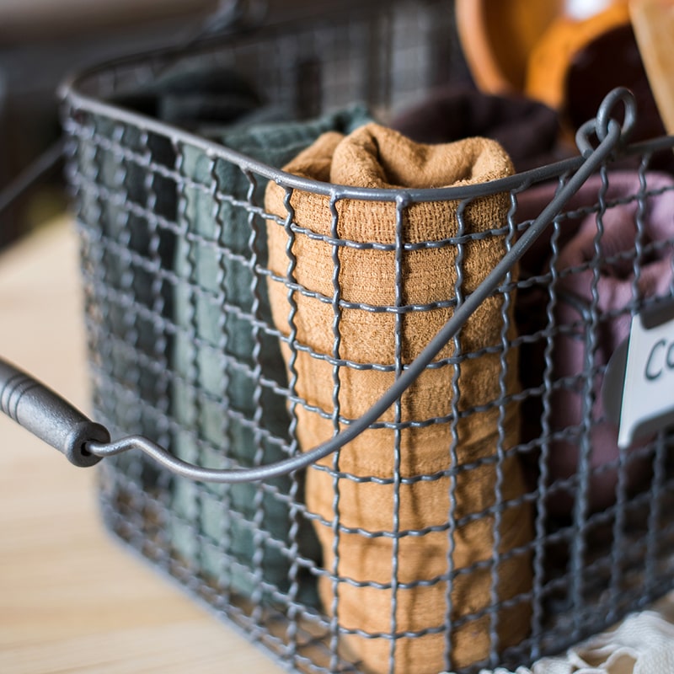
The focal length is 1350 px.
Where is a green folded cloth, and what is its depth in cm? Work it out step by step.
Position in the image: (232, 368)
Edges: (236, 129), (239, 594)
Apparent size = √((239 − 236)² + (594 − 129)²) = 465 px
Actual size ≈ 19.0 cm
Depth = focal length × actual size ÷ apparent size = 1350 × 19.0 ÷ 465 = 55.2 cm
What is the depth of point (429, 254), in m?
0.46
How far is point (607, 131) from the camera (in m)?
0.48
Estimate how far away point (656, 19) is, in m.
0.55
